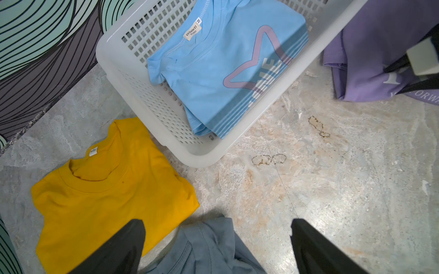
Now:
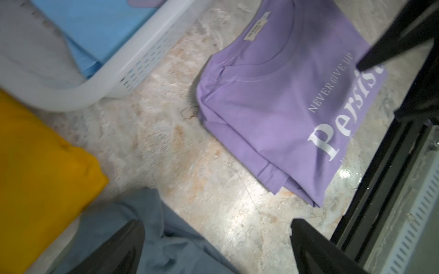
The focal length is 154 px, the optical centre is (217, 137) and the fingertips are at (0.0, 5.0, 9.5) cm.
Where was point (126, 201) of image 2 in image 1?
[209, 223]
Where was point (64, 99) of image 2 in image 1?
[199, 162]
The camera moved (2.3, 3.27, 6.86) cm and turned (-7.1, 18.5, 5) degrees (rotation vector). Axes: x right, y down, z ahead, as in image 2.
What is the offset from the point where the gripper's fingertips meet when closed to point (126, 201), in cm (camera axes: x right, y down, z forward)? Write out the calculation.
Match in image 1: (209, 223)
Lens distortion: small
Without the rotation = (209, 223) rotated by (7.1, -18.5, -5) degrees = (166, 206)
Parallax in x = 166 - 126 = 40 px
Pixels from centre = 166 - 217 = -51 px
Depth = (focal length * move right - pixels from centre * move ahead) / parallax = (154 * 2.3 - (-51) * 6.86) / 40 = (354.2 - (-349.86)) / 40 = 704.06 / 40 = 17.6 cm
Right of the camera ~ -10.5 cm
Down from the camera ~ 6.9 cm
From the fingertips = (right, down, depth) - fingertips = (-10.5, 6.9, 17.6) - (0.0, 5.0, 9.5) = (-10.5, 1.9, 8.1) cm
If I closed now, would that point be between the fingertips? no
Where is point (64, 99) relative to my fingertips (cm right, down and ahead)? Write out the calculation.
Match in image 1: (199, 162)
Lens distortion: small
Without the rotation = (199, 162) rotated by (7.1, -18.5, -5) degrees = (147, 148)
Parallax in x = 147 - 64 = 83 px
Pixels from centre = 147 - 217 = -70 px
Depth = (focal length * move right - pixels from centre * move ahead) / parallax = (154 * 2.3 - (-70) * 6.86) / 83 = (354.2 - (-480.2)) / 83 = 834.4 / 83 = 10.1 cm
Right of the camera ~ -10.1 cm
Down from the camera ~ -2.3 cm
From the fingertips = (right, down, depth) - fingertips = (-10.1, -2.3, 10.1) - (0.0, 5.0, 9.5) = (-10.1, -7.3, 0.6) cm
If I closed now, would that point be between the fingertips? no
